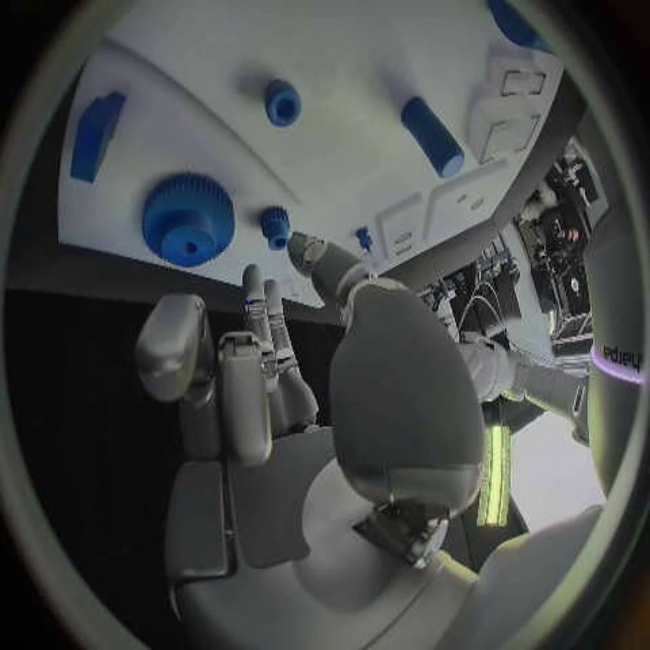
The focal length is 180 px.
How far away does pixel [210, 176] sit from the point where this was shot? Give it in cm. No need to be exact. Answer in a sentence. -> The z-distance from the camera to pixel [210, 176] is 8 cm.
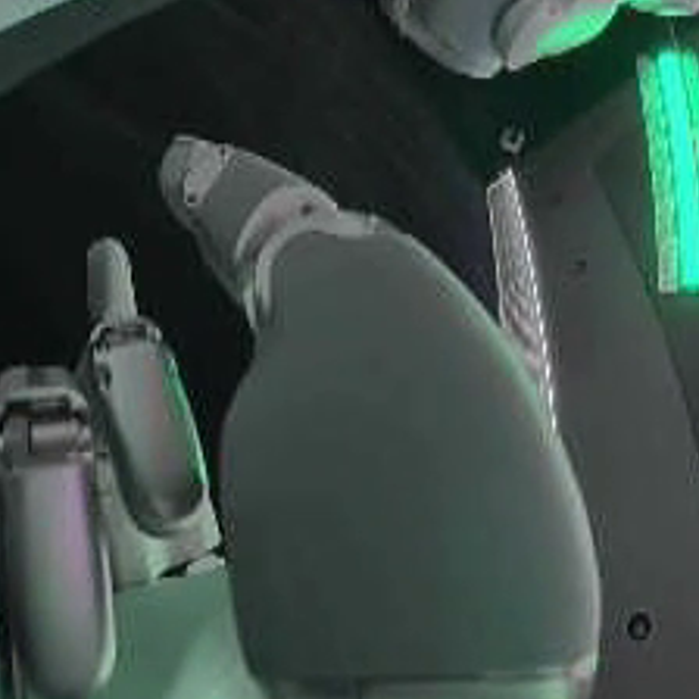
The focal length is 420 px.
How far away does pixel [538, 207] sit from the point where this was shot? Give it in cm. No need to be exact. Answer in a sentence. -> The z-distance from the camera to pixel [538, 207] is 230 cm.
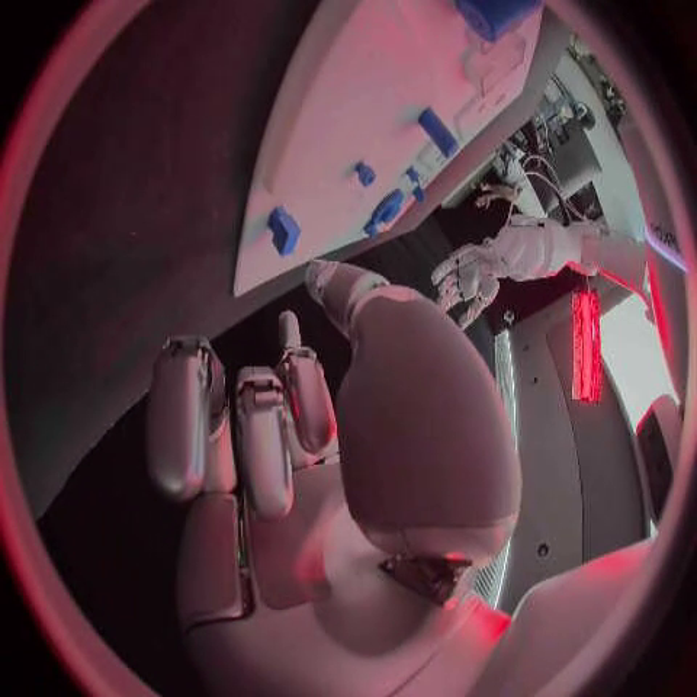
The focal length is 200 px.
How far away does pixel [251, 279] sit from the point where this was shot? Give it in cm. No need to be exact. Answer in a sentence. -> The z-distance from the camera to pixel [251, 279] is 19 cm.
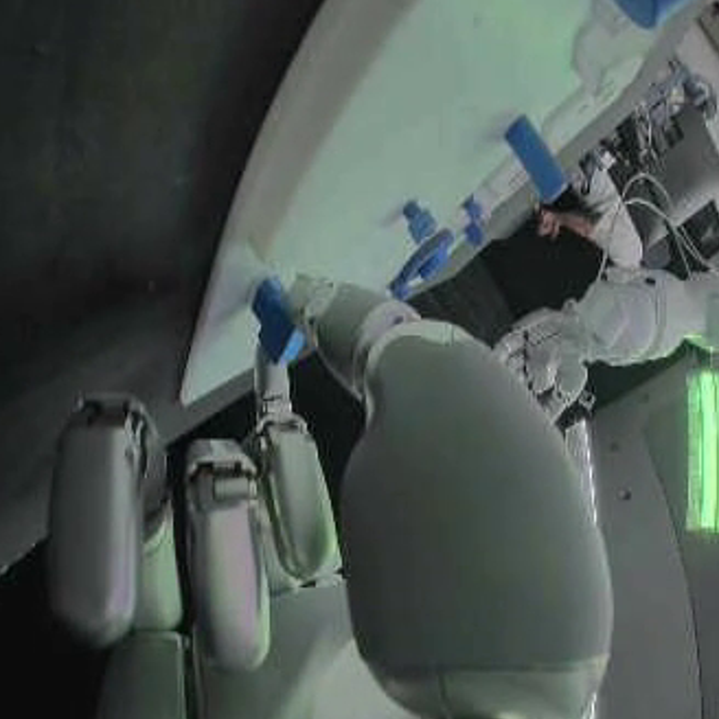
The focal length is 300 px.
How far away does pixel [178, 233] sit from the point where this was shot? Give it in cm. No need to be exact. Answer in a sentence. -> The z-distance from the camera to pixel [178, 233] is 8 cm.
